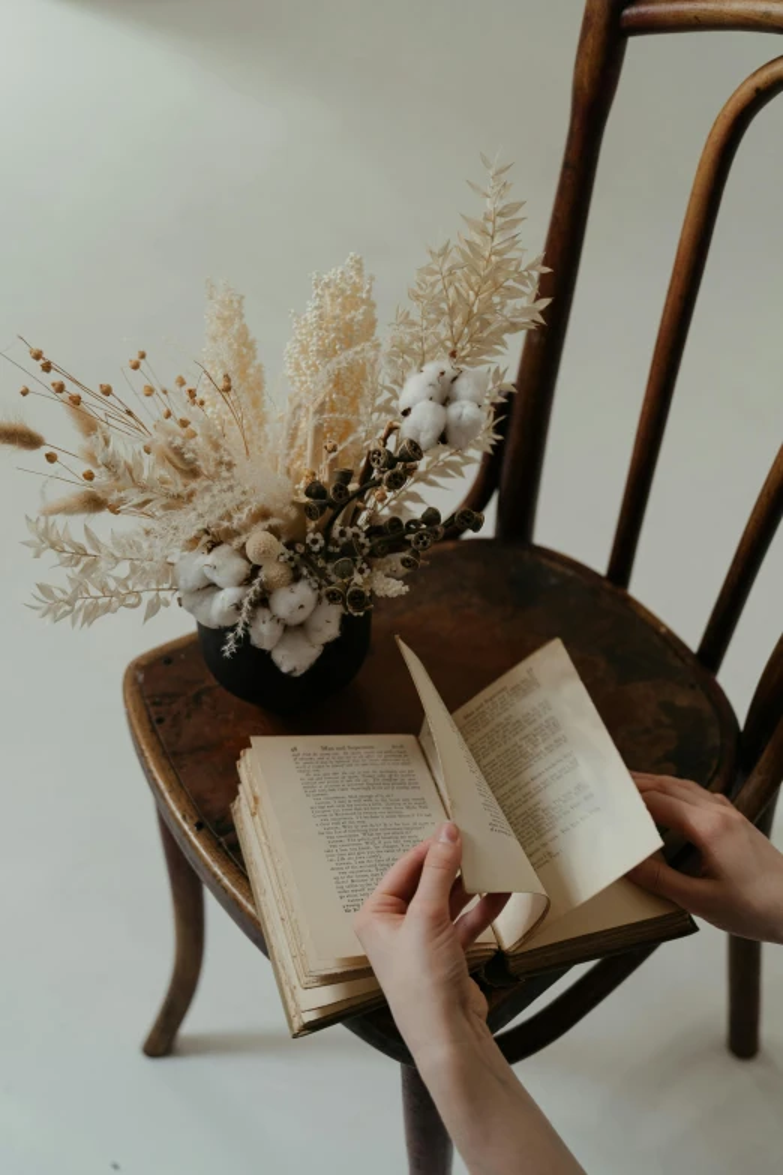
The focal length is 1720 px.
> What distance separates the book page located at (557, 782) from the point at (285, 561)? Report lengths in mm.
I get 224 mm.
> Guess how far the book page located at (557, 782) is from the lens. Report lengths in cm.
The book page located at (557, 782) sits about 109.5 cm away.
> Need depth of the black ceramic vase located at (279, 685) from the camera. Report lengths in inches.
Close to 44.9 in.
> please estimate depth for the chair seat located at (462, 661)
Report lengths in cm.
I'd estimate 125.8 cm.
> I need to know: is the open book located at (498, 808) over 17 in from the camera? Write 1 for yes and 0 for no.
1
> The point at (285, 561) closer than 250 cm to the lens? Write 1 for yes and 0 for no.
1
